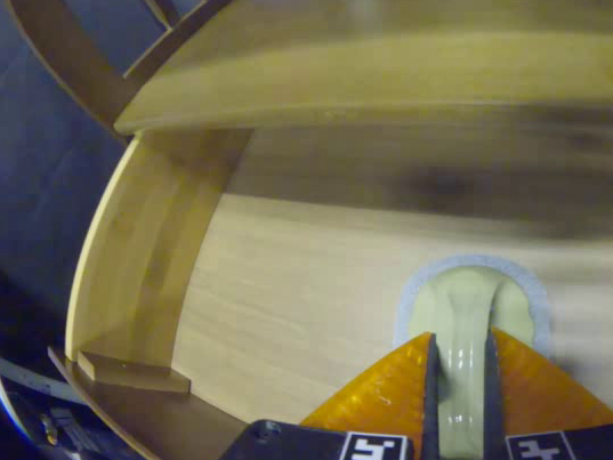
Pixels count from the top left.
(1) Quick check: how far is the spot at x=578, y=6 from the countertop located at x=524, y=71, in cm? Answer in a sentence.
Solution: Measured point to point, the spot at x=578, y=6 and the countertop located at x=524, y=71 are 6.4 cm apart.
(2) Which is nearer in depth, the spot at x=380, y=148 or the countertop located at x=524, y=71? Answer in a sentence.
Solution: Measured from the camera, the closer of the spot at x=380, y=148 and the countertop located at x=524, y=71 is the countertop located at x=524, y=71.
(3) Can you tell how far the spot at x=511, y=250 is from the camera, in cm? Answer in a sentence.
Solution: Along the camera's viewing axis, the spot at x=511, y=250 is 18.0 cm out.
